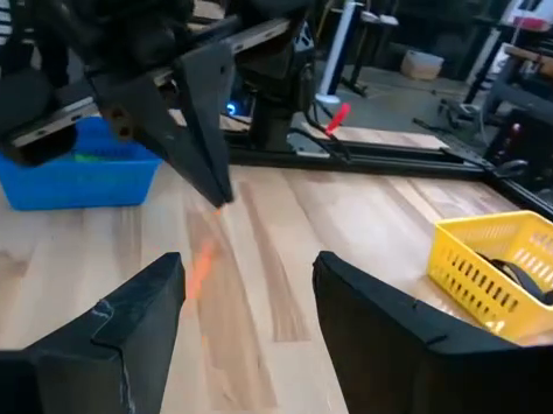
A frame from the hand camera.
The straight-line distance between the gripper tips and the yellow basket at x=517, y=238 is 43.8 cm.
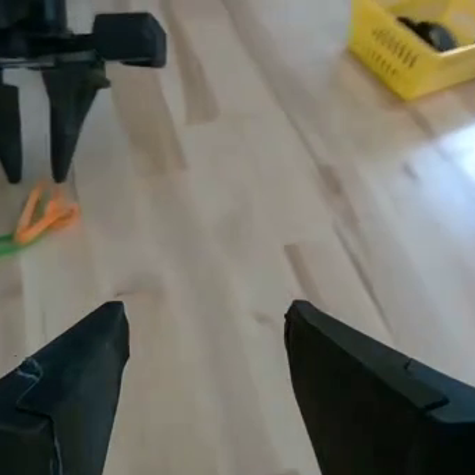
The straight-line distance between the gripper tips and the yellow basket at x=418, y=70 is 36.7 cm.
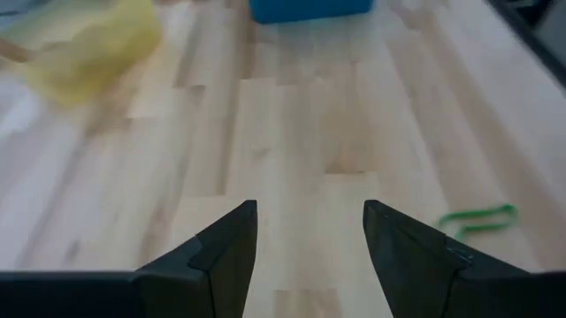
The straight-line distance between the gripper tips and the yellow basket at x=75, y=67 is 37.9 cm.
